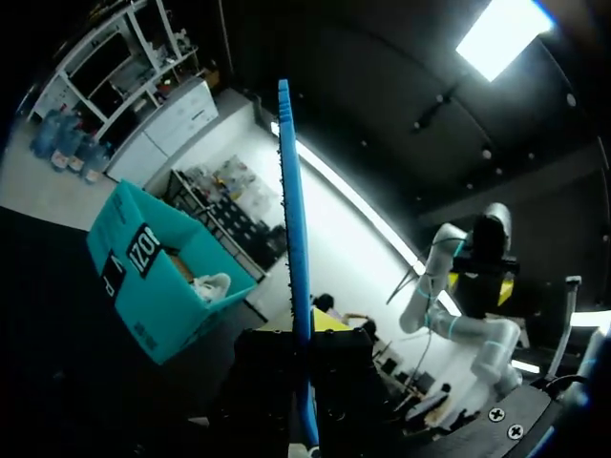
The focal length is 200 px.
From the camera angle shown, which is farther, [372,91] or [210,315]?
[372,91]

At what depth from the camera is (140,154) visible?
1.96 metres

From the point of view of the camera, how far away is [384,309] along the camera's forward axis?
3.23 meters

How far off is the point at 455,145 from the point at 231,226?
124.55 inches

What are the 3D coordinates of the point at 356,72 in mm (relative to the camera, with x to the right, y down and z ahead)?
(645, -2071, 1900)

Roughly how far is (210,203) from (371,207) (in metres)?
2.54

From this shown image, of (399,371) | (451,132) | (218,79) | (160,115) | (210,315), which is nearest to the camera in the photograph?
(210,315)

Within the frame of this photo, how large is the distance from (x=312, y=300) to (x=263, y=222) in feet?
4.66

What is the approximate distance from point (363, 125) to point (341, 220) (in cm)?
164.1

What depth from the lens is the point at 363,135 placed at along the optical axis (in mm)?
2901

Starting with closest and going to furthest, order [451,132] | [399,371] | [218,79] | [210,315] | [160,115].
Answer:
[210,315] → [451,132] → [160,115] → [218,79] → [399,371]

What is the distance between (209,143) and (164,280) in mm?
3579

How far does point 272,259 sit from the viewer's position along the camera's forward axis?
2.76 metres

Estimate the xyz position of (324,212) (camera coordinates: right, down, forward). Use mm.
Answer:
(307, -369, 3401)

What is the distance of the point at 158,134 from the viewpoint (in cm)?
199.2

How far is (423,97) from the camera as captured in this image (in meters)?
1.56

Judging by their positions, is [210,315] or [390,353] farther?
[390,353]

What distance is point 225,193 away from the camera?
318.5 cm

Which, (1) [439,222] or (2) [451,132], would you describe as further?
(1) [439,222]

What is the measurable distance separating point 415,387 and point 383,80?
5.29 metres

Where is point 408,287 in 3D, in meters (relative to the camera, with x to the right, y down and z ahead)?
(1.917, 1.007, 3.354)

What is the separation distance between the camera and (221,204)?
2805mm

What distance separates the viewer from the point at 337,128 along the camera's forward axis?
10.553 feet
